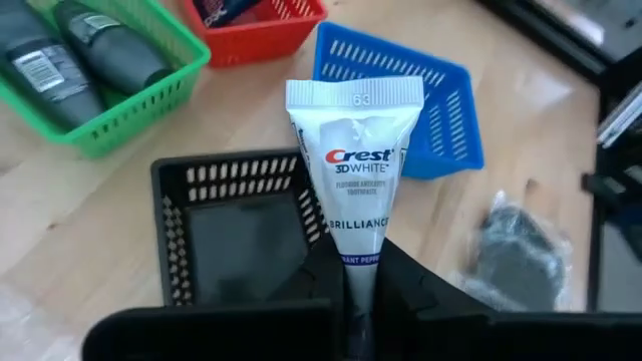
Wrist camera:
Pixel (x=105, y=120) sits 8 in from the camera.
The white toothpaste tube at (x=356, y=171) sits 3 in from the camera.
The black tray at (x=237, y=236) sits 10 in from the camera.
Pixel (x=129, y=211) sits 9 in from the camera.
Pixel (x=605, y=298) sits 14 in from the camera.
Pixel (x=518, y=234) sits 12 in from the camera.
